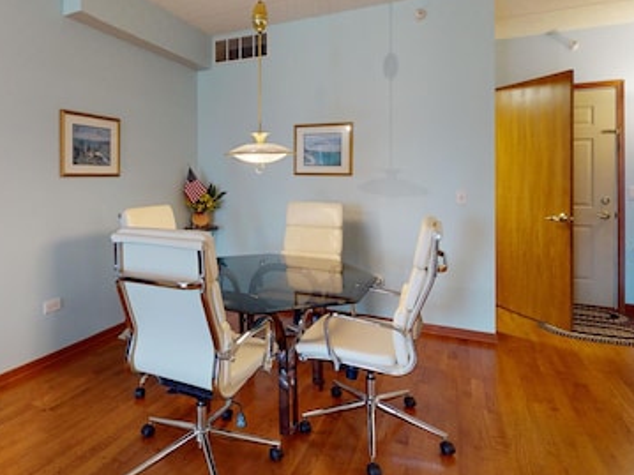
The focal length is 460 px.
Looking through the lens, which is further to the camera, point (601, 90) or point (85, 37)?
point (601, 90)

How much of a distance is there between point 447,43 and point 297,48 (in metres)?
1.35

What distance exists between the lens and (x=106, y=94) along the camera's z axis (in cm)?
348

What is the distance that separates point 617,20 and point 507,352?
131 inches

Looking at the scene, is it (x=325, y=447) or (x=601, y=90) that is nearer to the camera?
(x=325, y=447)

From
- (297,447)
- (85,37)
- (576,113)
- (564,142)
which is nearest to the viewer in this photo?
(297,447)

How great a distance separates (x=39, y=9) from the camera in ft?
9.26

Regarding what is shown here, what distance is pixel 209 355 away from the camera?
1.78 meters

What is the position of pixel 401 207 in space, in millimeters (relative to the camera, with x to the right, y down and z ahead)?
(707, -273, 4118)

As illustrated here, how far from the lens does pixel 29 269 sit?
2.87 metres

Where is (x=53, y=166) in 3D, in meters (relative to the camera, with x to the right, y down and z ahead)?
(-1.90, -0.51, 3.03)

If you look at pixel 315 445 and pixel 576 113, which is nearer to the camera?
pixel 315 445

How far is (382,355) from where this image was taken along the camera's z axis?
2.19 m

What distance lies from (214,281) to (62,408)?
157cm

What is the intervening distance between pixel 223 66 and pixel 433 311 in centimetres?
316

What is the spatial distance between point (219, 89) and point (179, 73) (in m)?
0.45

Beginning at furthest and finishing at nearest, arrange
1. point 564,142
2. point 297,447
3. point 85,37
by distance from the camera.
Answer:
point 564,142, point 85,37, point 297,447

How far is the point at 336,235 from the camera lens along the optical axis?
11.5 ft

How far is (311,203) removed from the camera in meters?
3.63

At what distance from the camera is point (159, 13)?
3.79 meters

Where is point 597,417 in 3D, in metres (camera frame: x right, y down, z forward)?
(1.49, 0.97, 2.76)

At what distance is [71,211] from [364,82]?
272cm

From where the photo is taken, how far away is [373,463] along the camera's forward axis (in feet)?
6.93
